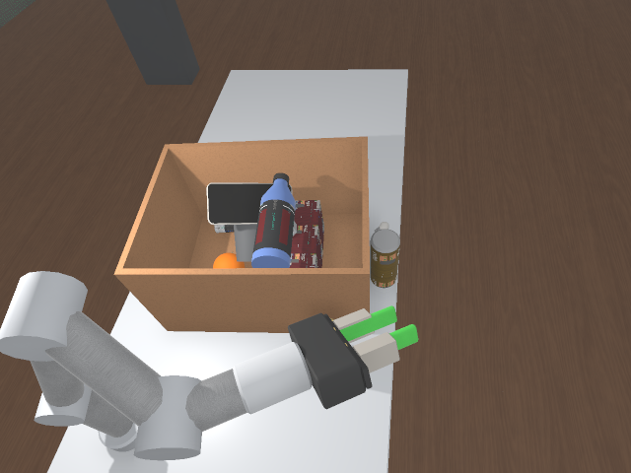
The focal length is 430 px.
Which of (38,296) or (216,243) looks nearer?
(38,296)

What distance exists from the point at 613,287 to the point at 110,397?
6.191ft

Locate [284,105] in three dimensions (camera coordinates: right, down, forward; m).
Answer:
(-0.090, -0.379, 1.236)

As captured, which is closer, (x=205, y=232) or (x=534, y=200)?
(x=205, y=232)

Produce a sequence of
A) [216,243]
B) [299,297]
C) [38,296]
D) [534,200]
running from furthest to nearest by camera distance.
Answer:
[534,200] > [216,243] > [299,297] > [38,296]

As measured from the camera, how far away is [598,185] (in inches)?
78.36

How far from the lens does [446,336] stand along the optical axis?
1640mm

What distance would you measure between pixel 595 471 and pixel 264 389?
1.431 m

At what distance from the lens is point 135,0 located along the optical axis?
2.410m

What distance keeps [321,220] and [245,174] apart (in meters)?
0.187

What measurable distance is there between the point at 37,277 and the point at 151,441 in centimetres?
18.5

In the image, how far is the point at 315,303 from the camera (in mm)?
708

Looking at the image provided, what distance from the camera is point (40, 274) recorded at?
1.308 feet

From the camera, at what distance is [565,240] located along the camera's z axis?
183.5cm

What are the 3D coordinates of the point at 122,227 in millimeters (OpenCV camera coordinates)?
(-971, -47, 2145)

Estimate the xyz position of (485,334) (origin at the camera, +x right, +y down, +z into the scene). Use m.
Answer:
(0.651, 0.376, 1.629)

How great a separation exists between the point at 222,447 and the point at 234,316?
0.216 m

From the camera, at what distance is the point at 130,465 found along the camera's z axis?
708mm

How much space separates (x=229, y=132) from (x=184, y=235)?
1.327 ft

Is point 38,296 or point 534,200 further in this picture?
point 534,200

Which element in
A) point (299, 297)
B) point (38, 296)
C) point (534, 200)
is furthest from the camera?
point (534, 200)

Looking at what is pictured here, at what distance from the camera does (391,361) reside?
43.8cm

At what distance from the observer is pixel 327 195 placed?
3.033 ft
